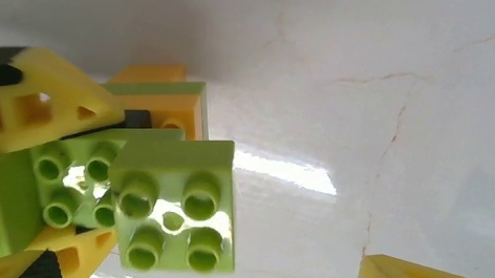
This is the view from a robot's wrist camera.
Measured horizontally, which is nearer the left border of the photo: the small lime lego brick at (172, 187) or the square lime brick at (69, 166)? the square lime brick
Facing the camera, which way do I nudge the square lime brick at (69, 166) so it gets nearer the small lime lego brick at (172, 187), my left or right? left
